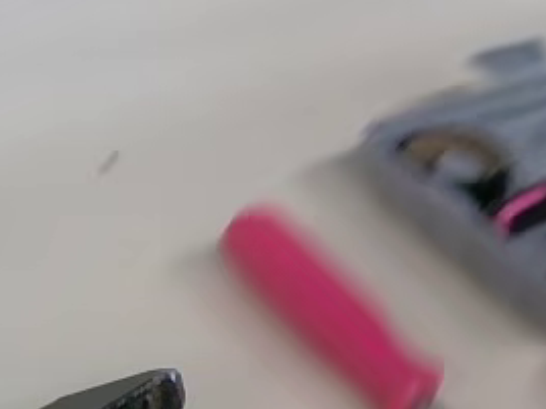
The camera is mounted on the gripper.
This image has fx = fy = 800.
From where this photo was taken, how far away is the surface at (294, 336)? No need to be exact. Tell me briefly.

Maybe 225 mm.

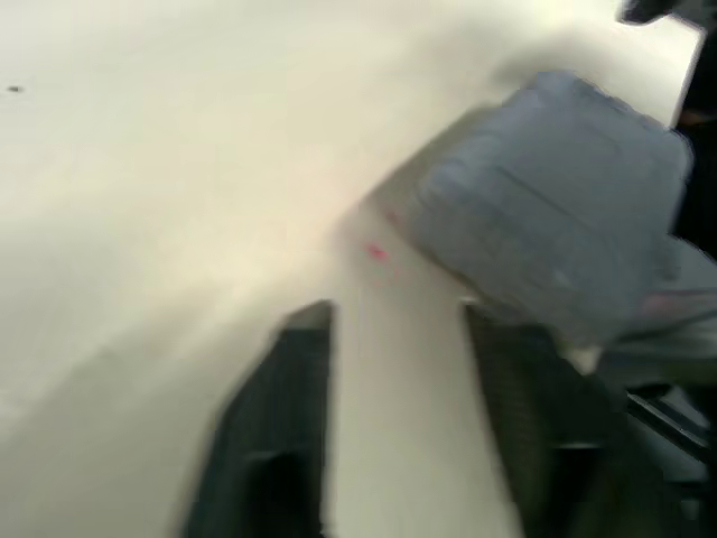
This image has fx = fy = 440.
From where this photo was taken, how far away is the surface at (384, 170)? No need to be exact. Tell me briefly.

Maybe 239 mm.

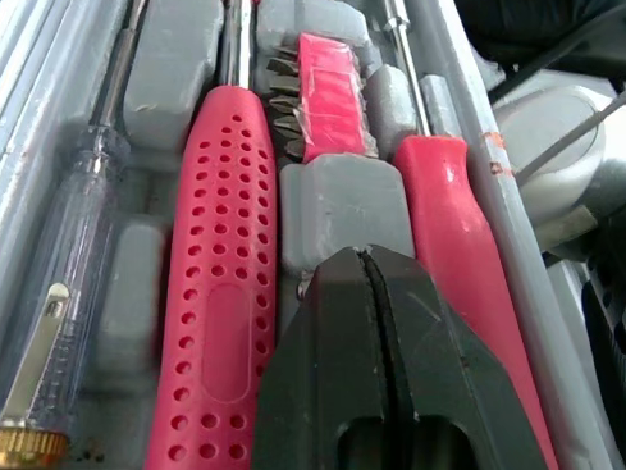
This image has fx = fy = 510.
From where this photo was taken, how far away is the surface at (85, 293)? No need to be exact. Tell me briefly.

Maybe 92 mm.

